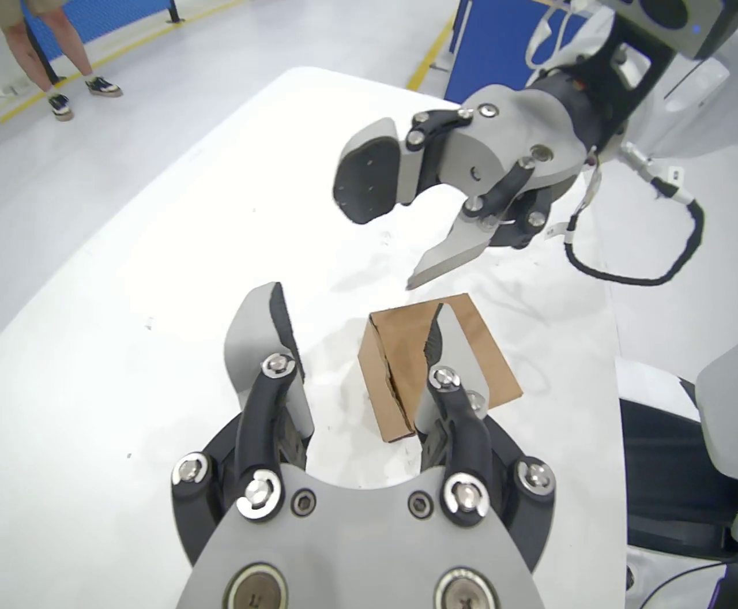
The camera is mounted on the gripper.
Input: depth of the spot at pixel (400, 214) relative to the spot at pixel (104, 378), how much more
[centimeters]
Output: 13.6
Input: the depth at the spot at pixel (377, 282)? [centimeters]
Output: 30.7
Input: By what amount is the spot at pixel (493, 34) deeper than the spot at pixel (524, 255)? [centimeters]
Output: 46.9
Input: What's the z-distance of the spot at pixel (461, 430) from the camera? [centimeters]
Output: 7.2
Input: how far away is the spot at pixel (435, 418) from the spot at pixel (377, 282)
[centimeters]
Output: 23.4
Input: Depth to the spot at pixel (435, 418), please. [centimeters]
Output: 8.2
